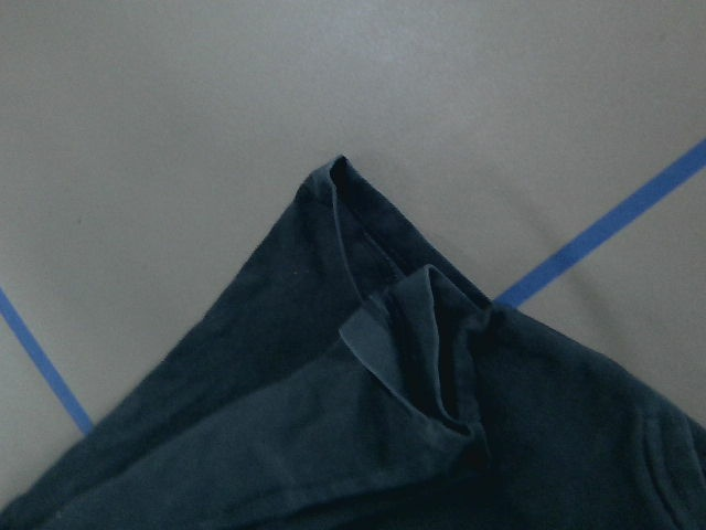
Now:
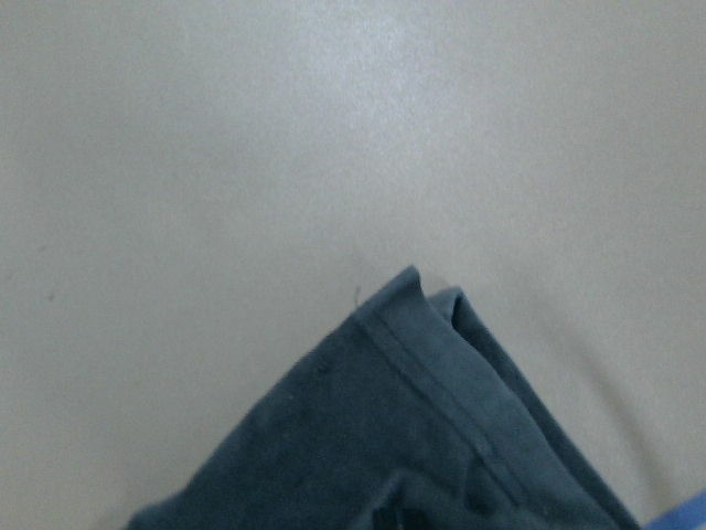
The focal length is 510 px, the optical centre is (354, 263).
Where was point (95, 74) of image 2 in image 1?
[68, 55]
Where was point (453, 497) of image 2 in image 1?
[357, 302]
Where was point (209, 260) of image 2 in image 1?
[170, 173]
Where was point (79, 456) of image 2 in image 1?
[114, 324]
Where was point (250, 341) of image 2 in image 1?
[208, 224]
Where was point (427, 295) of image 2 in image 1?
[324, 167]
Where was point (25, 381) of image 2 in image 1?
[69, 281]
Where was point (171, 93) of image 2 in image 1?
[122, 56]
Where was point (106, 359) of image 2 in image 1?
[117, 256]
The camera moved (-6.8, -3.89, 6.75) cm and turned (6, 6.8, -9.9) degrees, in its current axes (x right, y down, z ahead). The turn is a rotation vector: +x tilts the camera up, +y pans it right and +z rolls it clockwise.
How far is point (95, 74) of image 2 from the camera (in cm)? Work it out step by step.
In image 1: (68, 55)
Lens distortion: small
Without the rotation = (68, 55) rotated by (-6, -6.8, 9.9) degrees = (35, 50)
Disparity in x = 35 - 95 = -60 px
Pixels from centre = 35 - 354 = -319 px
Depth = (focal length * move right - pixels from centre * move ahead) / disparity = (510 * (-6.8) - (-319) * 6.75) / (-60) = (-3468 - (-2153.25)) / (-60) = -1314.75 / (-60) = 21.9 cm
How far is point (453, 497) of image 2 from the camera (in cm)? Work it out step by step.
In image 1: (357, 302)
Lens distortion: small
Without the rotation = (357, 302) rotated by (-6, -6.8, 9.9) degrees = (285, 351)
Disparity in x = 285 - 453 = -168 px
Pixels from centre = 285 - 354 = -69 px
Depth = (focal length * move right - pixels from centre * move ahead) / disparity = (510 * (-6.8) - (-69) * 6.75) / (-168) = (-3468 - (-465.75)) / (-168) = -3002.25 / (-168) = 17.9 cm
